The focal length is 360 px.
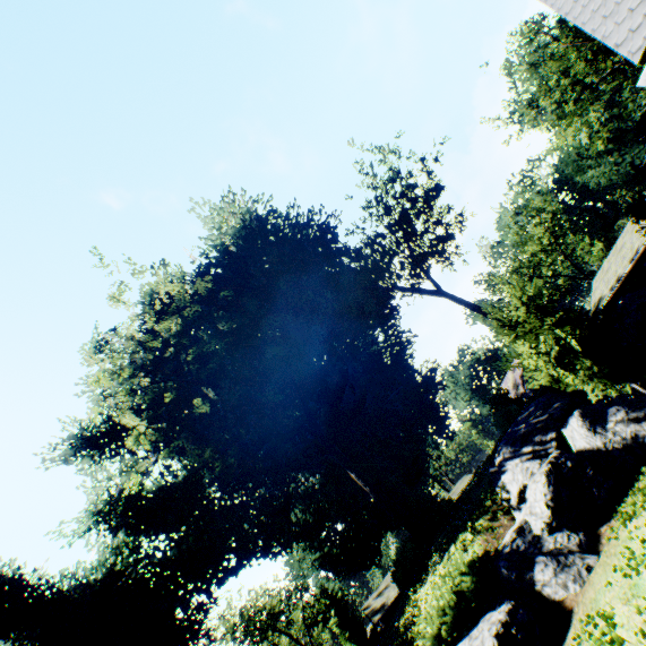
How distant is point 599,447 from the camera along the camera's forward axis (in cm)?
1015

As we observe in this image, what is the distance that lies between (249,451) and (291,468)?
5063 mm

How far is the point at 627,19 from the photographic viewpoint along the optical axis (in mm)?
3430

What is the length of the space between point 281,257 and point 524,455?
19.8 meters

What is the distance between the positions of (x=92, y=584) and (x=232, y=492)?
14.3 m

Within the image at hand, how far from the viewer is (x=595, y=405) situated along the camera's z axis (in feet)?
37.3

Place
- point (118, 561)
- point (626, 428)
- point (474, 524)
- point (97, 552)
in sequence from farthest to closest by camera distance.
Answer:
point (118, 561), point (97, 552), point (474, 524), point (626, 428)

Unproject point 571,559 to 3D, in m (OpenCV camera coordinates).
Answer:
(5.90, 5.58, 8.59)

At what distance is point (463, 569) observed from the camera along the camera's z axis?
9892 millimetres

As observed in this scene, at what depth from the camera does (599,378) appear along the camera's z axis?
8.13 m

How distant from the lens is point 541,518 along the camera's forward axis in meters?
9.89

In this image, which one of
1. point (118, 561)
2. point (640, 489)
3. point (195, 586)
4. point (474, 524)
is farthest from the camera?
point (118, 561)

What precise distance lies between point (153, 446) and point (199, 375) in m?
12.2

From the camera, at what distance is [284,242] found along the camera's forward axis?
26.3 metres

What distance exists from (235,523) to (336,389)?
11.4 metres

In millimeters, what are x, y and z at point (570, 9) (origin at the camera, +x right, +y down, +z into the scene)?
(3293, -4175, 4567)

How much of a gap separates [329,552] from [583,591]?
102 ft

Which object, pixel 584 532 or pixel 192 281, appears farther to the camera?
pixel 192 281

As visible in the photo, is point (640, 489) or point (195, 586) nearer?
point (640, 489)

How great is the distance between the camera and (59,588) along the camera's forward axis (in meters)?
25.3

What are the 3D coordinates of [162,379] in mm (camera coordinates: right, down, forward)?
(-10977, 3806, 25290)

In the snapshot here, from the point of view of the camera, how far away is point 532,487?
35.4 feet

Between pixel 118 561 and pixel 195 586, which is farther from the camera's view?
pixel 118 561
